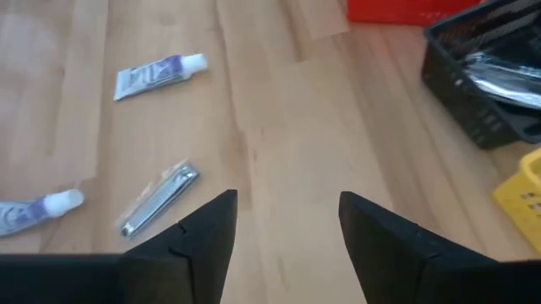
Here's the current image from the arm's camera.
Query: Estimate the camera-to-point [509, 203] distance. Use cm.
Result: Estimated at 19.3 cm.
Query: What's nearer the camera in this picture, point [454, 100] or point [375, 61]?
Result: Point [454, 100] is the nearer one.
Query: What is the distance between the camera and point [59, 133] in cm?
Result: It's about 27.4 cm away.
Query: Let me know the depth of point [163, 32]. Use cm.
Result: Approximately 31.4 cm.
